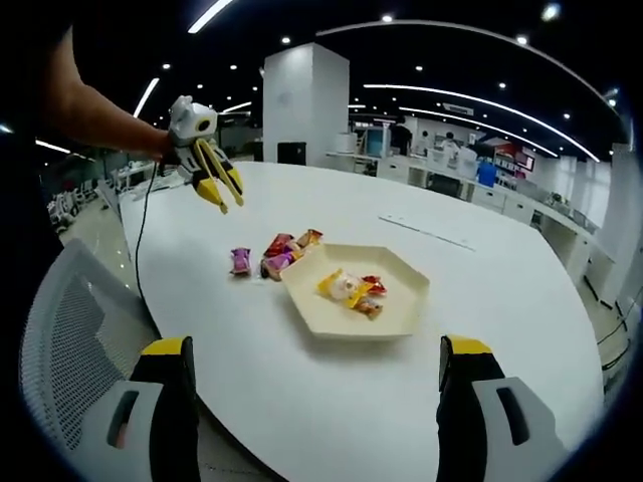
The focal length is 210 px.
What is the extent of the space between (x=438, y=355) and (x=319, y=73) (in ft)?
10.76

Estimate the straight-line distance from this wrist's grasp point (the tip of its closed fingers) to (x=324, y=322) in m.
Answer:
0.14

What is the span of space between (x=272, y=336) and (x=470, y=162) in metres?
2.56

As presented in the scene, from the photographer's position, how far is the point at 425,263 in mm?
389

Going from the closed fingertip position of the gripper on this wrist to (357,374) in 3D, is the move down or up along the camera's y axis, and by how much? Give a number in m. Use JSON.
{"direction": "down", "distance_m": 0.084}

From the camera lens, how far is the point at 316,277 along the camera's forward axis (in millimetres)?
337

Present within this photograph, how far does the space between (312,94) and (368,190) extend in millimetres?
2336

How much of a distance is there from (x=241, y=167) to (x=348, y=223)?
128.9 cm

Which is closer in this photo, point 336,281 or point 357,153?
point 336,281

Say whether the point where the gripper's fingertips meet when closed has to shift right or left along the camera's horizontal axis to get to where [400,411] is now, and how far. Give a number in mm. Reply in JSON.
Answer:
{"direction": "right", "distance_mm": 72}

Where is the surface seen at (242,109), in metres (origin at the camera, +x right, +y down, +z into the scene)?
(-2.053, -3.744, 4.738)

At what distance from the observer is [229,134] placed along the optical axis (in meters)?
4.79

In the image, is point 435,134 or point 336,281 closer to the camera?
point 336,281

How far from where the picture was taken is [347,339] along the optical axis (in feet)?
0.78

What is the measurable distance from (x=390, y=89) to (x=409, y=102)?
0.75m

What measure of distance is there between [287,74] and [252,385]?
3.46m

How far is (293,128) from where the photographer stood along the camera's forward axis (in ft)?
8.83

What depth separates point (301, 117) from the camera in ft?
8.37

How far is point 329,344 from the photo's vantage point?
23.1cm

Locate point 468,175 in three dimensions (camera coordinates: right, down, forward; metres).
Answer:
(1.728, -0.795, 1.859)

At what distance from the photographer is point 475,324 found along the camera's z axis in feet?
0.78

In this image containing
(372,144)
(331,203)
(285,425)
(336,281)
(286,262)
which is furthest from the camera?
(372,144)

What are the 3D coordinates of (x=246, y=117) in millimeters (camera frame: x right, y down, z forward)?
(-1897, -3440, 4761)

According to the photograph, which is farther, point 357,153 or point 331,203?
point 357,153

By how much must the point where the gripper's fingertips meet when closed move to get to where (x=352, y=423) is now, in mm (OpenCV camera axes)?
(22, 111, 16)

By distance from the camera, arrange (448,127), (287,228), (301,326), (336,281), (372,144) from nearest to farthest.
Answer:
1. (301,326)
2. (336,281)
3. (287,228)
4. (372,144)
5. (448,127)

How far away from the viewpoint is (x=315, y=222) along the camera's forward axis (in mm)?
552
